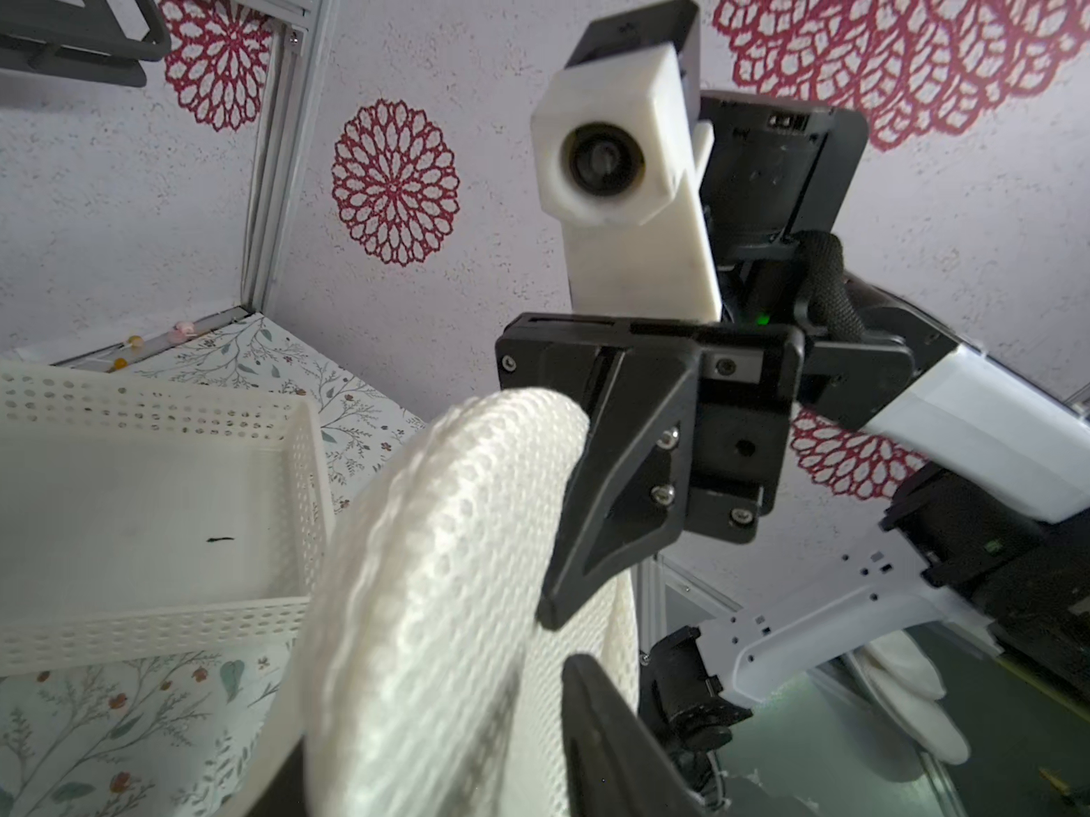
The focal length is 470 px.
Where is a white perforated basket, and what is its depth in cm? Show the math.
Pixel: (80, 517)
Endpoints: (89, 372), (89, 663)
Apparent size = 663 - 372 = 291 px
Actual size ~ 26.9 cm
Distance = focal length * actual size / apparent size = 470 * 26.9 / 291 = 43.4 cm
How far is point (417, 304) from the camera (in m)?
0.751
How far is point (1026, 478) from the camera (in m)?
0.275
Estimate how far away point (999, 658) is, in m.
0.321
